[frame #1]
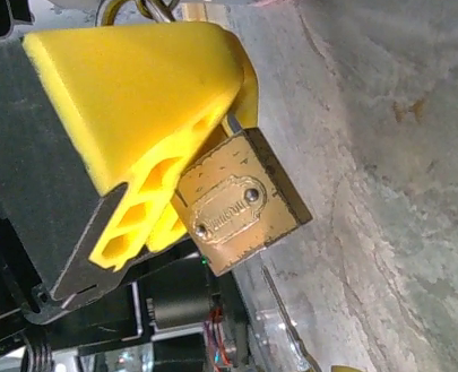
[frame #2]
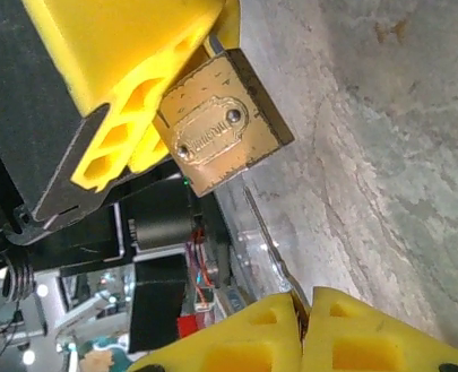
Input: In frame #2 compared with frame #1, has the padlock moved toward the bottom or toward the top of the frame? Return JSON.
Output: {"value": "toward the top"}
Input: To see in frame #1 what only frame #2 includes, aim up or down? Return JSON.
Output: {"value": "down"}
